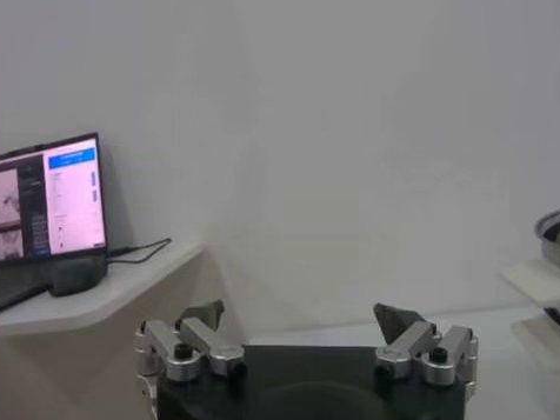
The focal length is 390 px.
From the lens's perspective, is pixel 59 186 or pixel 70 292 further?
pixel 59 186

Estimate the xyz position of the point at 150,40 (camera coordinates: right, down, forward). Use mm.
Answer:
(-248, -323, 742)

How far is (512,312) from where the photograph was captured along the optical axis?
642 millimetres

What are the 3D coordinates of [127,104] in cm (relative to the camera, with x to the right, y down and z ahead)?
(-30.2, -20.9, 77.1)

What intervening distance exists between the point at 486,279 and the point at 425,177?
0.687 ft

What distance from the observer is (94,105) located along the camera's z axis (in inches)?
30.95

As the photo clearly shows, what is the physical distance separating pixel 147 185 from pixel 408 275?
21.09 inches

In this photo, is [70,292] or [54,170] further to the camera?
[54,170]

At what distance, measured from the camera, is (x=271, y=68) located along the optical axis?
701 mm

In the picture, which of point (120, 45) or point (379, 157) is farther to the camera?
point (120, 45)

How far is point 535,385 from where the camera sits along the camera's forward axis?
18.43 inches

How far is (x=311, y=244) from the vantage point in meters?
0.728

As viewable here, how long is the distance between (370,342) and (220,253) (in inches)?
12.87

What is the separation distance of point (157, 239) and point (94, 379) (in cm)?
38.2

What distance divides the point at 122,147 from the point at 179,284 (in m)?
0.299

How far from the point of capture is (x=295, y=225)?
0.730 m

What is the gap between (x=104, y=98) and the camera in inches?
30.69

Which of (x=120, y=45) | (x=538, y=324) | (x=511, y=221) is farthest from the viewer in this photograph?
(x=120, y=45)

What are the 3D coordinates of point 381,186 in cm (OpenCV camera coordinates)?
(18.1, -4.2, 68.7)

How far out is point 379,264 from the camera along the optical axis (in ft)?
2.313

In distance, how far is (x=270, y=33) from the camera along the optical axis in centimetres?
69.2

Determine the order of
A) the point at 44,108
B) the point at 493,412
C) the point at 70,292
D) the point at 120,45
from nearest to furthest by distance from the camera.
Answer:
the point at 493,412 → the point at 70,292 → the point at 120,45 → the point at 44,108

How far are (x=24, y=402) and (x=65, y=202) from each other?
0.554m
